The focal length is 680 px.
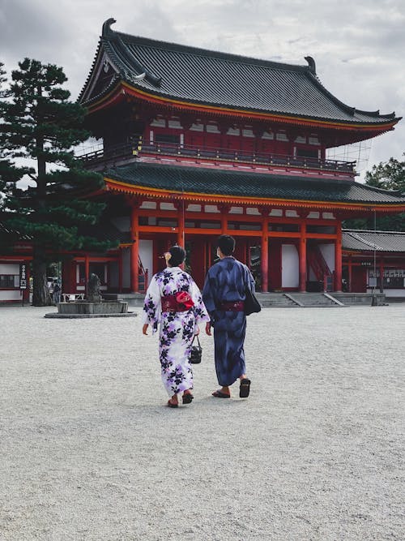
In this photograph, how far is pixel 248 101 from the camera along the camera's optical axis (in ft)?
113

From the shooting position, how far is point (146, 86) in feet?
100

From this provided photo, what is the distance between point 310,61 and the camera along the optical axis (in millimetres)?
41688

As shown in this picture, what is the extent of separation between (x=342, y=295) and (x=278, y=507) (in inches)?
1176

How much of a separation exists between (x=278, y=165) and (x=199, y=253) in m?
5.93

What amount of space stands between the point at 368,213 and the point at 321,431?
3028cm

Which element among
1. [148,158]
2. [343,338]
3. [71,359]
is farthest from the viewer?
[148,158]

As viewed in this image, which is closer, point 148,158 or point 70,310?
point 70,310

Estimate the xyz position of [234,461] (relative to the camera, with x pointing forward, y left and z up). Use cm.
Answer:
(513, -24, -143)

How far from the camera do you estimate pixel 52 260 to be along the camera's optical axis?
2848cm

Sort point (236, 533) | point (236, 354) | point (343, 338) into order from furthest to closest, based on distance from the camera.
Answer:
point (343, 338) → point (236, 354) → point (236, 533)

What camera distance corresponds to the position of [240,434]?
602cm

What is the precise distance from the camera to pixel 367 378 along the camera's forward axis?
920cm

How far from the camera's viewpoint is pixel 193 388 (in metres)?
8.55

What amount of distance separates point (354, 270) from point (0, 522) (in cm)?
3576

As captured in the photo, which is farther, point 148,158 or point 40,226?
point 148,158

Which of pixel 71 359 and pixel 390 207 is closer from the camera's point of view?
pixel 71 359

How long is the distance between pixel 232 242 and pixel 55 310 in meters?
19.1

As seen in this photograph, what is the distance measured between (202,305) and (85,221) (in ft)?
64.9

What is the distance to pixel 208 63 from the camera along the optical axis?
3716 cm

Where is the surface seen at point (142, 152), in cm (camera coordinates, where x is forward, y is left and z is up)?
(3092, 269, 535)

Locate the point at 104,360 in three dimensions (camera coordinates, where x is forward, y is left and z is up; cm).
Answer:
(1105, 158, -145)

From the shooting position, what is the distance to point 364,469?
194 inches
